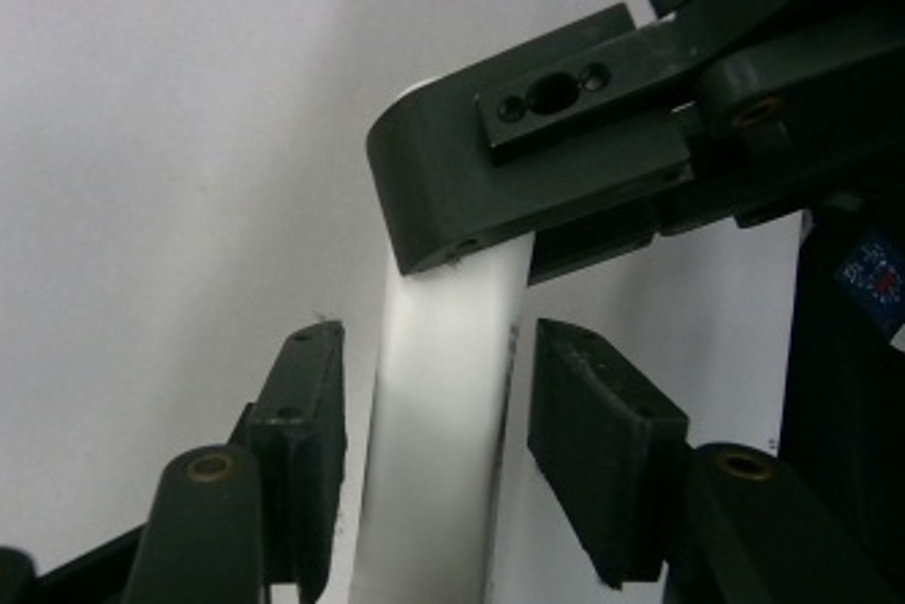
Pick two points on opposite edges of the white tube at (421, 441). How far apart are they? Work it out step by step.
Physical size ≈ 1.5 cm
Opposite edges: (371, 435), (495, 452)
Size in the image = √((495 − 371)² + (452 − 435)²) = 125 px
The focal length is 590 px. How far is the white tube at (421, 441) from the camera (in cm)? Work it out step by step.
Depth = focal length × physical size / size in the image = 590 × 1.5 / 125 = 7.1 cm
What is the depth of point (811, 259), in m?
0.308
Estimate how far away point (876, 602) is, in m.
0.060
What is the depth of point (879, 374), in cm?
29.5
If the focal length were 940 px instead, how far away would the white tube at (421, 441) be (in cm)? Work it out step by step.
Depth = focal length × physical size / size in the image = 940 × 1.5 / 125 = 11.3 cm
